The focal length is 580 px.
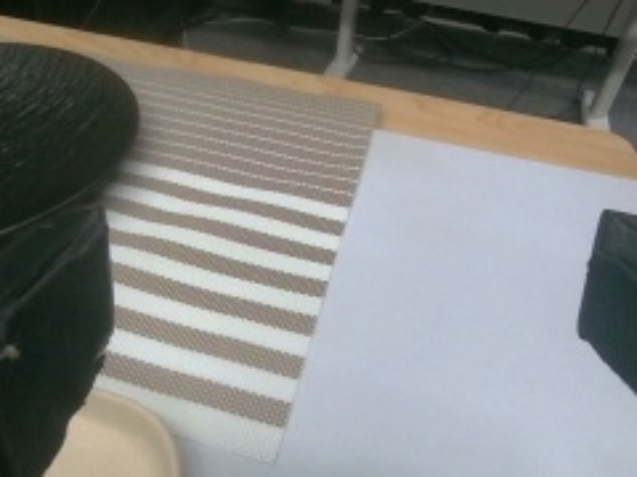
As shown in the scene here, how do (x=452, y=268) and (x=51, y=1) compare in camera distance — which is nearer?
(x=452, y=268)

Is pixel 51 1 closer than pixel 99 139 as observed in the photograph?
No

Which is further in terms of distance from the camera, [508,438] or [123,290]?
[123,290]

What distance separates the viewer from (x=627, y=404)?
24.7 cm

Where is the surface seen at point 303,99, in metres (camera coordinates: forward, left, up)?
(0.422, 0.011, 0.103)

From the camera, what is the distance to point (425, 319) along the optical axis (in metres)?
0.269

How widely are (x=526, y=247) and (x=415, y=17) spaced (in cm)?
191.9

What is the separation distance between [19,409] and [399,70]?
1837 mm

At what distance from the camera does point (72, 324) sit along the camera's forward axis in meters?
0.076

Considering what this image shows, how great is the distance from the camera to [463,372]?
25.0cm

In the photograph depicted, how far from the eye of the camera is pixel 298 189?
1.077ft

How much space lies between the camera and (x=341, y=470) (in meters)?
0.213

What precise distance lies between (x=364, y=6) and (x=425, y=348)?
200.2 cm

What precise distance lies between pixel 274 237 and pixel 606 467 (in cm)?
17.2

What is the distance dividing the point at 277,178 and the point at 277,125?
0.198 feet

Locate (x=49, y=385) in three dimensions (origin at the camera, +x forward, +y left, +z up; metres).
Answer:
(0.072, 0.034, -0.019)

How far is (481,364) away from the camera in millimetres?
254

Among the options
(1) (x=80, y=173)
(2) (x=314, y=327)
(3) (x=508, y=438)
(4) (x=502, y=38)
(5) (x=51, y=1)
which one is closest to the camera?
(3) (x=508, y=438)

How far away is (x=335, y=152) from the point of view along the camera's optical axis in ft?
1.177

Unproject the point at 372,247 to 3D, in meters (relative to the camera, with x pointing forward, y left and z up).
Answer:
(0.300, -0.027, -0.004)

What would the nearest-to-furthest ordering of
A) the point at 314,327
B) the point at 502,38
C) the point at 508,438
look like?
the point at 508,438 → the point at 314,327 → the point at 502,38

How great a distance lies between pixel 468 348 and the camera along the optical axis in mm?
259

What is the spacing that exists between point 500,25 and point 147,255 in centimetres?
202.5
